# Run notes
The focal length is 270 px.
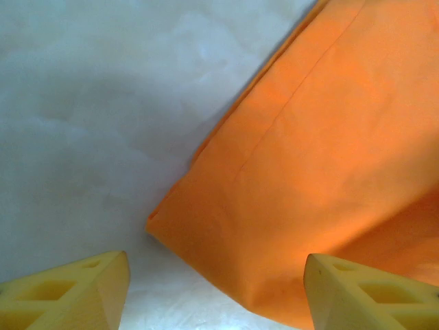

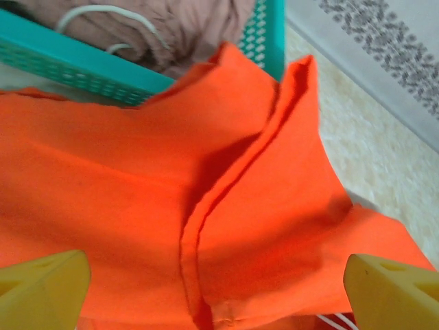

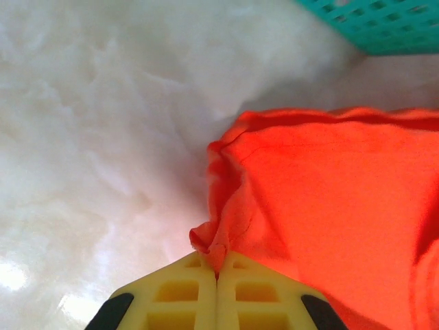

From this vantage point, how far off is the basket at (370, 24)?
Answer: ~14.8 cm
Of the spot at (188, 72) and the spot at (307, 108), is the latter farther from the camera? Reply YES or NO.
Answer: YES
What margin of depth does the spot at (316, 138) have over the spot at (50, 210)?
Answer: ~2.9 cm
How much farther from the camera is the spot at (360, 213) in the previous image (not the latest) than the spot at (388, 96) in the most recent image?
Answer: 15.4 cm
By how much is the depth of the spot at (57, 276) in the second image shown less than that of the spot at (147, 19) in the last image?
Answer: 6.6 cm
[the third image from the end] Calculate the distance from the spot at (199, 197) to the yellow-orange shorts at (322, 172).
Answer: ~7.5 cm
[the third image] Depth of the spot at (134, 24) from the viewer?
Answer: ~14.1 cm
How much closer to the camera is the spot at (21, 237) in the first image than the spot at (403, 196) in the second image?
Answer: 42.0 cm
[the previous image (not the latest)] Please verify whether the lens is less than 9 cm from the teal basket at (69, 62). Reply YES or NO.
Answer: NO
